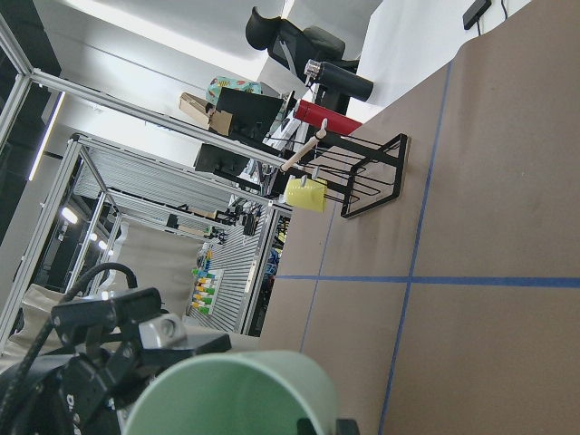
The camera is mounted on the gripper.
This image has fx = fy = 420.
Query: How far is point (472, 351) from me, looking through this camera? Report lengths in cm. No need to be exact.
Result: around 50 cm
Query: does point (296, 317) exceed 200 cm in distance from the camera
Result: no
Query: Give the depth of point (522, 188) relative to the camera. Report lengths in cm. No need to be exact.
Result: around 50 cm
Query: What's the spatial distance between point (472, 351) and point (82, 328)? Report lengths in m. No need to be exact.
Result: around 0.42 m
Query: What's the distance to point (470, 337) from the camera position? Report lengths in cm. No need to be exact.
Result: around 50 cm
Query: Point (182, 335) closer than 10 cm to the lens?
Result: no
